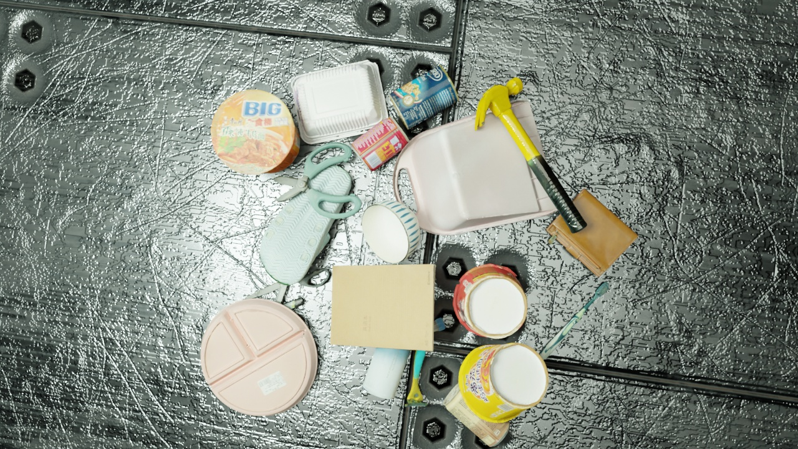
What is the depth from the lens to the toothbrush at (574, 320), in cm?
105.5
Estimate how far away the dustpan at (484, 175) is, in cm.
108.1
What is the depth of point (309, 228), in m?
1.03
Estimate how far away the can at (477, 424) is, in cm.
104.3
